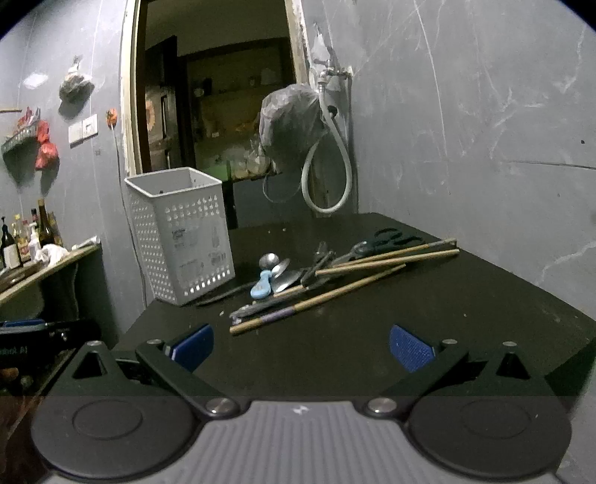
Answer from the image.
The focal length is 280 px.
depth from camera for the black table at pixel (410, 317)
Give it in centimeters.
Roughly 24.5 centimeters.

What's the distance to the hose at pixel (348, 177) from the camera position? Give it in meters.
Its depth is about 0.901 meters.

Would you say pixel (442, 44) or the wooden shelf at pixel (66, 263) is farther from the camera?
It would be the wooden shelf at pixel (66, 263).

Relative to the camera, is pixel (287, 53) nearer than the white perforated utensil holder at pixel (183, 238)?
no

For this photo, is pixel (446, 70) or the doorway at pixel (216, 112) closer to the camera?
Pixel (446, 70) is closer.

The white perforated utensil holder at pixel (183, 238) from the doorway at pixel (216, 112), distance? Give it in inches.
approx 83.8 inches

